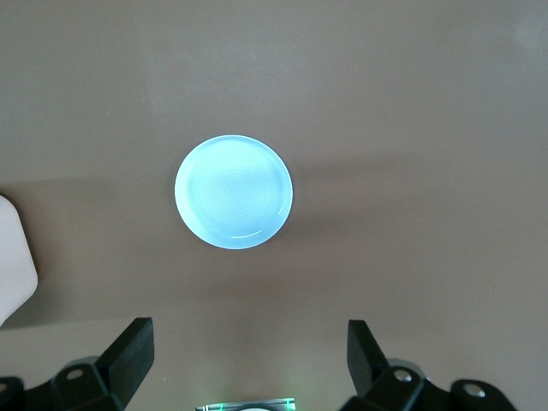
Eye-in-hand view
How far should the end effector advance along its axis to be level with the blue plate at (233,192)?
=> 0.378 meters.
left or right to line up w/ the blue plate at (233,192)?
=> Pretty sure it's left.
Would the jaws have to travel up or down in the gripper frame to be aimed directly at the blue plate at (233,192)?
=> It's up in the gripper's frame.
